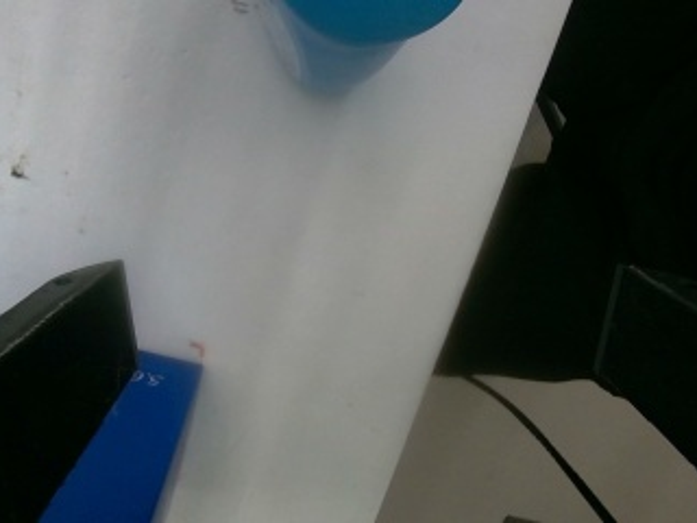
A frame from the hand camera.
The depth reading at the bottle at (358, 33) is 10.4 cm.
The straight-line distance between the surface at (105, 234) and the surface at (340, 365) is 15.6 cm.
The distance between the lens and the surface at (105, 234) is 25.2 cm.
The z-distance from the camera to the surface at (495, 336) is 40.1 cm.
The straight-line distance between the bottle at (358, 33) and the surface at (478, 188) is 18.0 cm.
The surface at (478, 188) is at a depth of 27.0 cm.
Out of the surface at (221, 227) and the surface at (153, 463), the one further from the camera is the surface at (221, 227).
